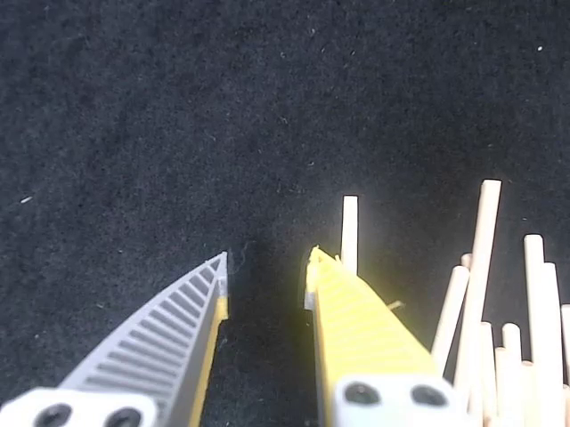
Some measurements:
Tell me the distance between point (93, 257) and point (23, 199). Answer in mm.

28 millimetres

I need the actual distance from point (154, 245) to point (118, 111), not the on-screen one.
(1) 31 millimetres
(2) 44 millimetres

2

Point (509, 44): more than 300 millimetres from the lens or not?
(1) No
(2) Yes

1

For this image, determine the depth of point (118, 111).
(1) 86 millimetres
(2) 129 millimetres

2

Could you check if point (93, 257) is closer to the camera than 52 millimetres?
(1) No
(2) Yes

1

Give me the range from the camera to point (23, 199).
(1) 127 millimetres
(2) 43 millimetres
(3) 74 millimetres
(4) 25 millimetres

1

